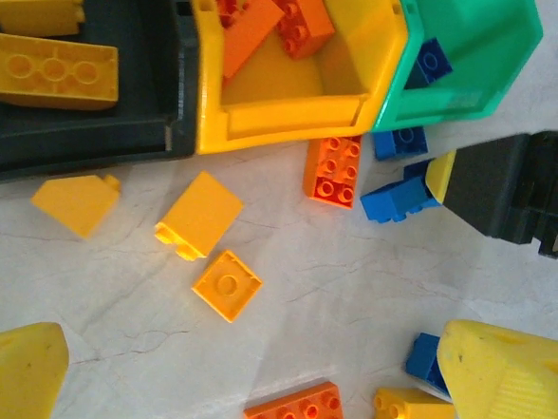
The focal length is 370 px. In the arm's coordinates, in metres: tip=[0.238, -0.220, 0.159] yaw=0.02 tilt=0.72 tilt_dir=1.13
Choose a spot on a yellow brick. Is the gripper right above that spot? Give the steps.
Yellow brick: at (199, 215)
Going straight down, the gripper lands at: (165, 300)
Gap right in the image ≈ 0.013 m
Gap up in the image ≈ 0.048 m
Image right, in the arm's axes = (cos(yaw), sin(yaw)) = (cos(0.02), sin(0.02)) = (1.000, 0.020)
Image up, in the arm's axes = (-sin(yaw), cos(yaw)) = (-0.020, 1.000)
Move = gap right × image right + gap up × image up = 0.013 × (1.000, 0.020) + 0.048 × (-0.020, 1.000) = (0.012, 0.048) m
Goal = tip + move = (0.238, -0.220) + (0.012, 0.048) = (0.250, -0.172) m
Length of the move = √(0.012² + 0.048²) = 0.049 m
Lined up (within 0.02 m)? 0.049 ≥ 0.02, so no
